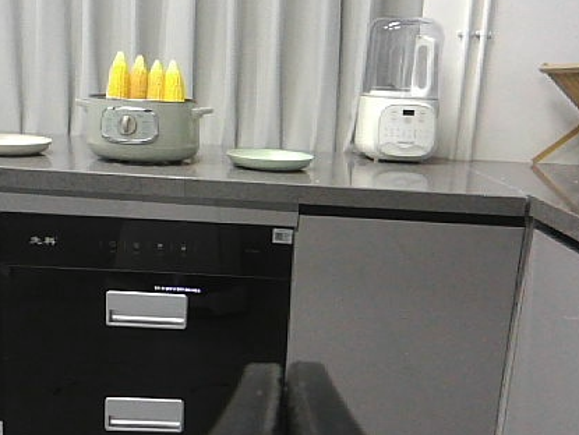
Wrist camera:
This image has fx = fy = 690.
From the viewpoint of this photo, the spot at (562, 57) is 1963 millimeters away.
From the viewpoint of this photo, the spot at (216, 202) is 1379 millimeters away.
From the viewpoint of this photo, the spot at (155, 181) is 1358 millimeters away.
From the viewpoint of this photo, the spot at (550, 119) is 2001 millimeters away.
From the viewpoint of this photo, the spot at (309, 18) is 1934 millimeters away.
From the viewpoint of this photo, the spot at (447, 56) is 1952 millimeters away.
